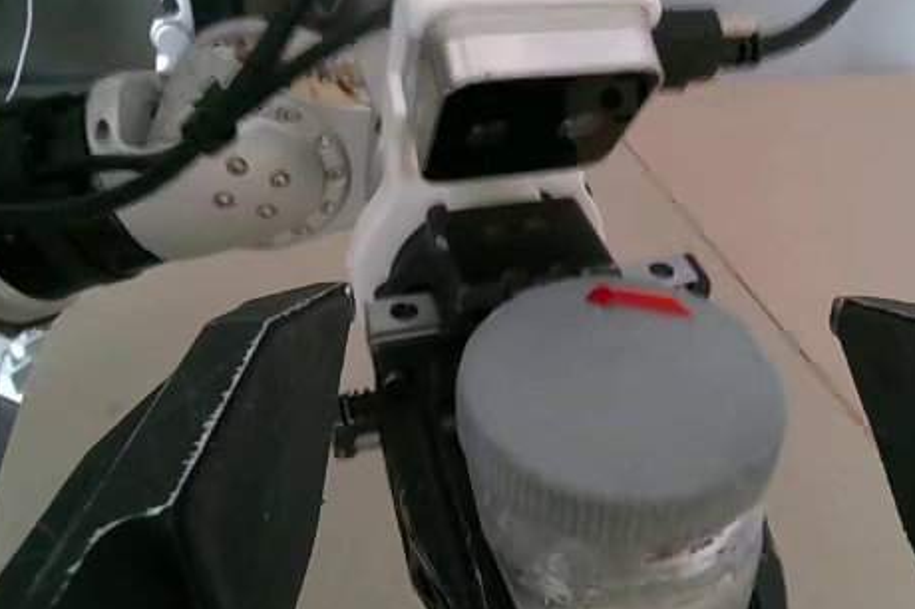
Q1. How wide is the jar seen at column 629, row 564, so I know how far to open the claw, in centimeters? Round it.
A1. 4 cm

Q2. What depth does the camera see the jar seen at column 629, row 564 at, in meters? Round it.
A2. 0.10 m

